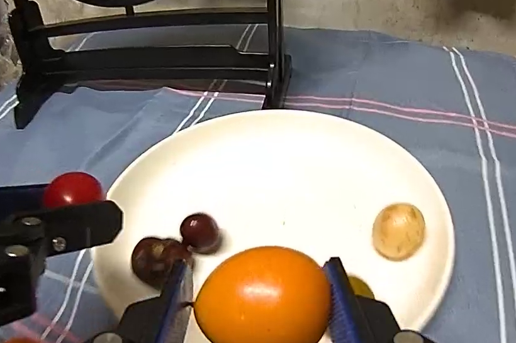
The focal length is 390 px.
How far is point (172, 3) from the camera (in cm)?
108.1
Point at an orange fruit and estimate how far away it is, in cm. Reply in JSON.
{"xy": [263, 304], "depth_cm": 9.3}
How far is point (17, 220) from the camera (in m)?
0.112
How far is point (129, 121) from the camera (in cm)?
41.4
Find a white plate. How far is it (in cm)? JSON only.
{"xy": [297, 179], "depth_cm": 32.6}
